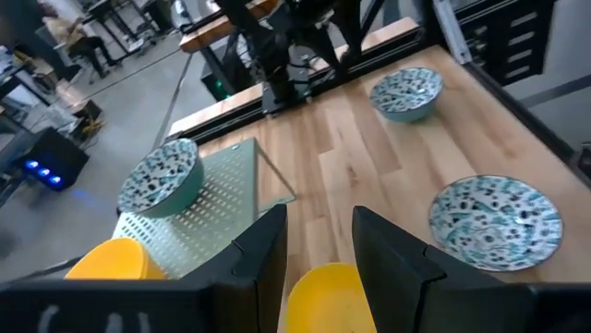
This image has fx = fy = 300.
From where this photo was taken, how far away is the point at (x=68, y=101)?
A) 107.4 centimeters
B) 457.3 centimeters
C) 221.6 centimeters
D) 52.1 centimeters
B

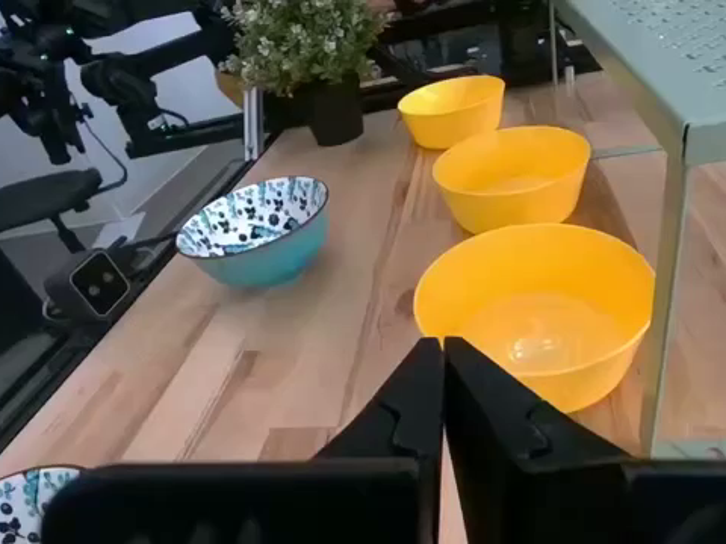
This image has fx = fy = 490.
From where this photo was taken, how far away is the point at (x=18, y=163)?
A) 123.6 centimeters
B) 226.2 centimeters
B

